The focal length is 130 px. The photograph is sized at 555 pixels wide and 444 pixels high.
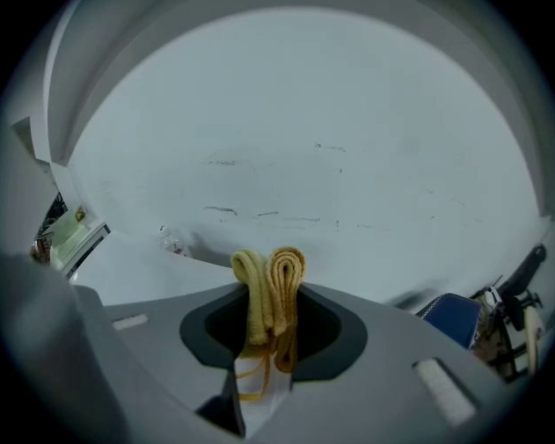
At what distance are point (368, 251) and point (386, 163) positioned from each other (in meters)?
0.19

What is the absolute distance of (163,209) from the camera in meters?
0.30

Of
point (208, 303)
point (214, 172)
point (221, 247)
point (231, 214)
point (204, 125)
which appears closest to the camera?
point (208, 303)

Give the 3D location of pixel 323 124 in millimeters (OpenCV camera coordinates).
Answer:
(62, -133, 151)

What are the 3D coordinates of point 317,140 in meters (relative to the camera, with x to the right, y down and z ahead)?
(0.056, -0.115, 0.164)

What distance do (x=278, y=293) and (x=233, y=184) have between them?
19.9cm

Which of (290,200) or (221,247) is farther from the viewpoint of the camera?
(221,247)

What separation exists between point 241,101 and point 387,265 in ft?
1.51

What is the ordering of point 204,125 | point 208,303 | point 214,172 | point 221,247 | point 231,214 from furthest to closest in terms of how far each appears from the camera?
point 221,247 > point 231,214 > point 214,172 > point 204,125 > point 208,303

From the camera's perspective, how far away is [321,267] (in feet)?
1.03

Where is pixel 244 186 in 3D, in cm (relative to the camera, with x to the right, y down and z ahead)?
(-5.7, -6.2, 22.5)

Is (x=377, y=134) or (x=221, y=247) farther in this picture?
(x=221, y=247)

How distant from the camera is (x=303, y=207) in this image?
0.753ft

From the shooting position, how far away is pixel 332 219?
0.23 metres

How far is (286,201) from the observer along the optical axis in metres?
0.23

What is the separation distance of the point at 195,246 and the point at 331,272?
391mm

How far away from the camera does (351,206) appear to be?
21.1cm

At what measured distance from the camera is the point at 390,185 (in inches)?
6.93

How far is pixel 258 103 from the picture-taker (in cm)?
14.7

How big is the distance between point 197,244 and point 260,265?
1.135ft

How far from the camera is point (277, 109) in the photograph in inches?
5.86

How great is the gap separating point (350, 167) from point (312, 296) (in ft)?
0.60

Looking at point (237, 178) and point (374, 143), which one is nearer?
point (374, 143)
